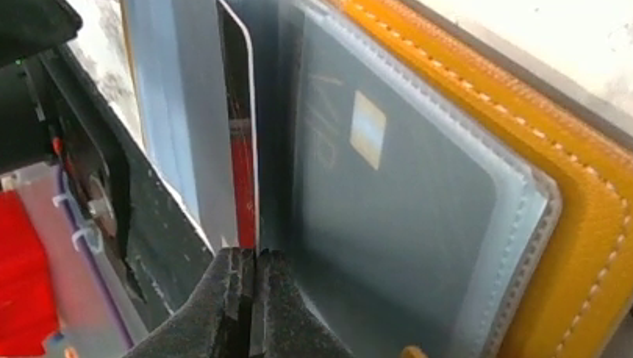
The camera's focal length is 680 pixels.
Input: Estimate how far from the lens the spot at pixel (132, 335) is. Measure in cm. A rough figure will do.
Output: 40
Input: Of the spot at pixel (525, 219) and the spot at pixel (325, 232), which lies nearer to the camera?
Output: spot at pixel (525, 219)
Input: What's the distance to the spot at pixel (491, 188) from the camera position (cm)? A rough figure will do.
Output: 9
